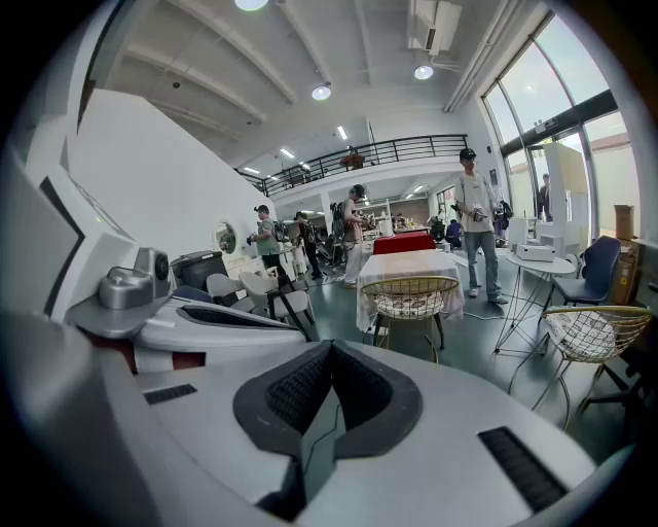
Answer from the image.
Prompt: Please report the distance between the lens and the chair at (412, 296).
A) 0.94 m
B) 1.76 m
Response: A

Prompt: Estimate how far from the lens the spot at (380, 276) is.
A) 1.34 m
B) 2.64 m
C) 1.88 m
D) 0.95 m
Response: D

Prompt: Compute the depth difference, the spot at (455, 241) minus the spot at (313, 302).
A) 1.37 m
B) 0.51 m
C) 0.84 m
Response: A

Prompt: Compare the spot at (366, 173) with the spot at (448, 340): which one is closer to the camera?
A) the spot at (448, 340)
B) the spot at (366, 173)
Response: A

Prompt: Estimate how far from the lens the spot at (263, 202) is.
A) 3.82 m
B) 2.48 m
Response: A

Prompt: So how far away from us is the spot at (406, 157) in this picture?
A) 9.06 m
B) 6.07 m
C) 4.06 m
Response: C

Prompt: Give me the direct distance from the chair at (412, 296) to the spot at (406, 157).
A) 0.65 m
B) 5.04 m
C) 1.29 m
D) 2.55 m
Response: B

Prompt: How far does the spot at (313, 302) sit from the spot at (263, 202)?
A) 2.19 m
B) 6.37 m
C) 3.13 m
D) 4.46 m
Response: C

